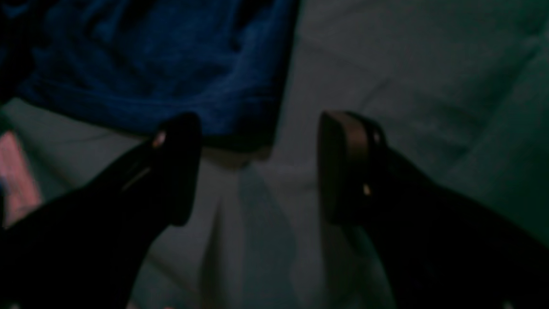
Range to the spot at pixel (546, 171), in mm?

Approx. 92 mm

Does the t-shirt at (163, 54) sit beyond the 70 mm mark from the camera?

Yes

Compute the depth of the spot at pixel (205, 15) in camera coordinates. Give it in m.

Approx. 0.138 m

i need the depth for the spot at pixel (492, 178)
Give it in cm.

Approx. 9.7 cm

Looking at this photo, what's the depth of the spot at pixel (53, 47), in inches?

Approx. 6.9 in

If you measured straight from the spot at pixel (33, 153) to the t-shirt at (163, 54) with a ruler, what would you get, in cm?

Approx. 14.0 cm

